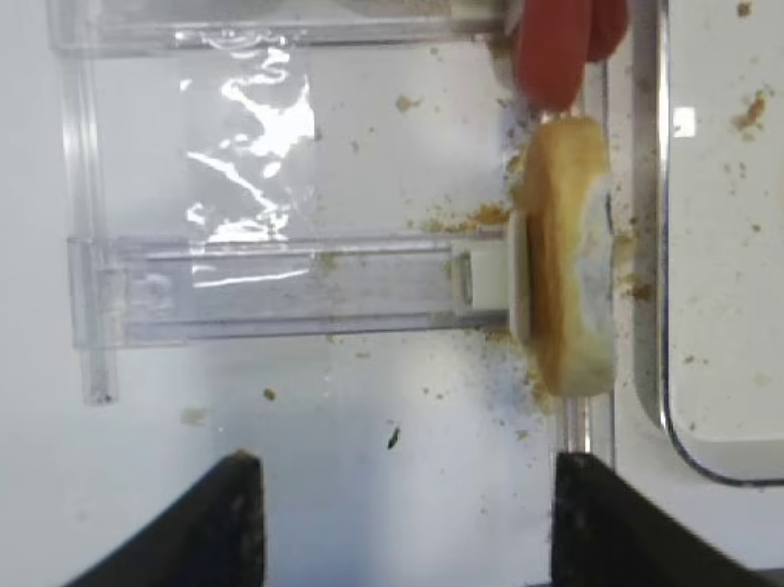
Quick sanity check: is the tray at pixel (x=772, y=447) closer than 290 mm to the end effector tips?
A: Yes
B: No
A

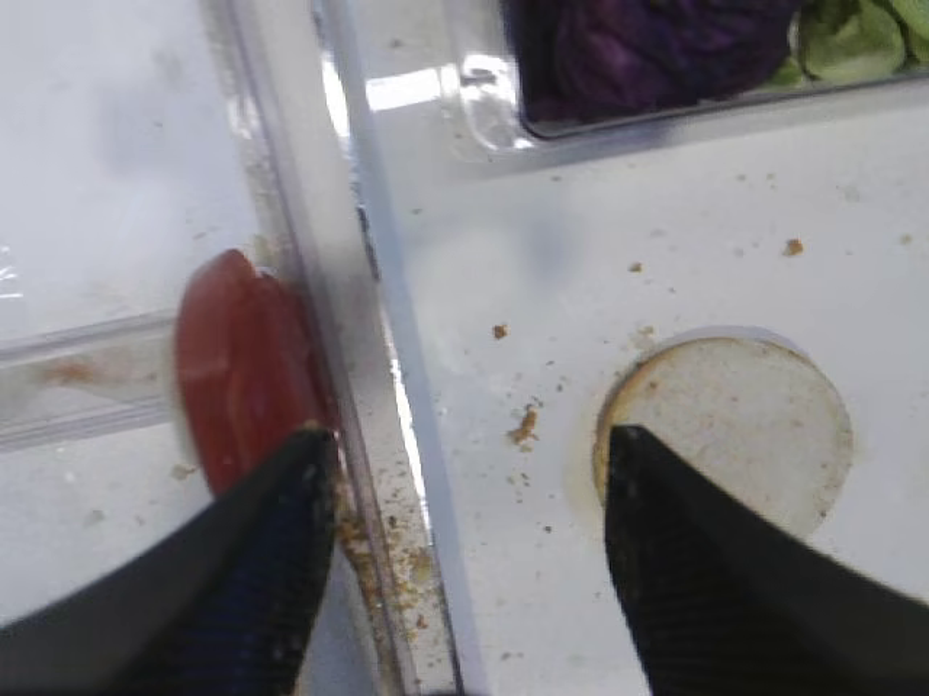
Quick sanity check: is the tomato slices at pixel (x=240, y=370) closer than 40 mm to the end effector tips?
A: No
B: Yes
A

